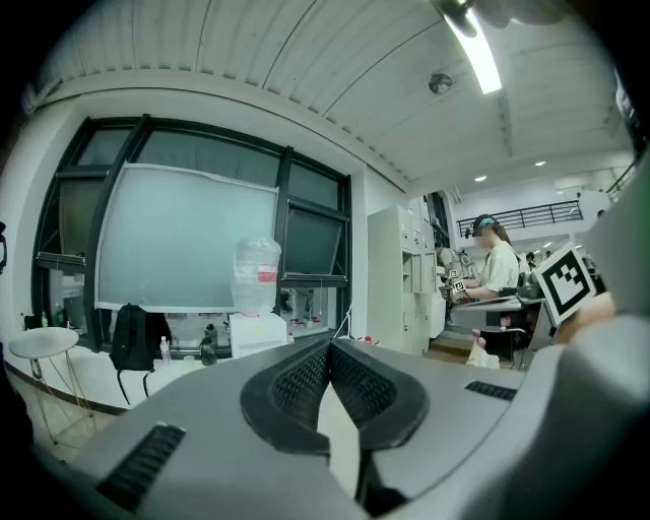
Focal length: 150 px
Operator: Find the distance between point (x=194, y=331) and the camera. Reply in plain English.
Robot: Roughly 1.07 m.
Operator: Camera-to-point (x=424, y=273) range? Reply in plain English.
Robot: About 1.46 m.
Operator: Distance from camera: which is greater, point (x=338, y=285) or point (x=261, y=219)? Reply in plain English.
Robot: The farther one is point (x=338, y=285).
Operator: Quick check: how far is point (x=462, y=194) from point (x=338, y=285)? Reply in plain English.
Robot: That's roughly 7.87 m.
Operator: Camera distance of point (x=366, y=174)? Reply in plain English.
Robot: Around 1.89 m.
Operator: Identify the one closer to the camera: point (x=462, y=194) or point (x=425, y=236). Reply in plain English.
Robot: Point (x=425, y=236), by the look of it.
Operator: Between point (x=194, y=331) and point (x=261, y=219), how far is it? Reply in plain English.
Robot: Roughly 1.24 m.
